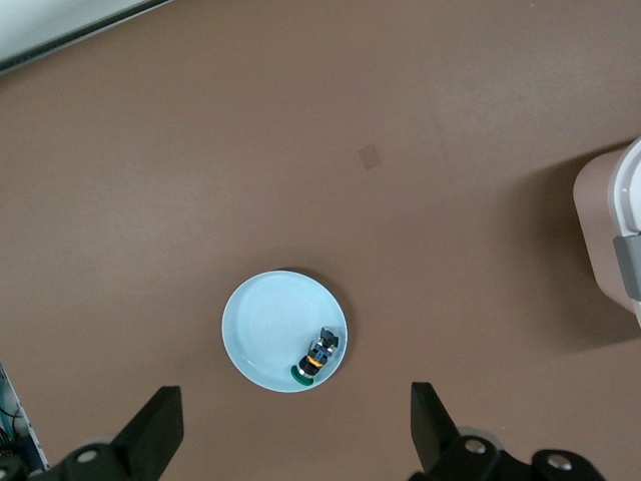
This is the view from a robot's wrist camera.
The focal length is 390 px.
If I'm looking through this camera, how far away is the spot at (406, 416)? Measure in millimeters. ~575 mm
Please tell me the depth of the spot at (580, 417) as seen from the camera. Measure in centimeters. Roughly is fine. ~54 cm
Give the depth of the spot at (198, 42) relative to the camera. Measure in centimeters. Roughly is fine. ~53 cm
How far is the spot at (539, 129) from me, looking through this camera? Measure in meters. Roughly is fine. ~0.49 m
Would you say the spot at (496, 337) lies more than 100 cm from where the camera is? no
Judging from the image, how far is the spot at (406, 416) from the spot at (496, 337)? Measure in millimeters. ~177 mm
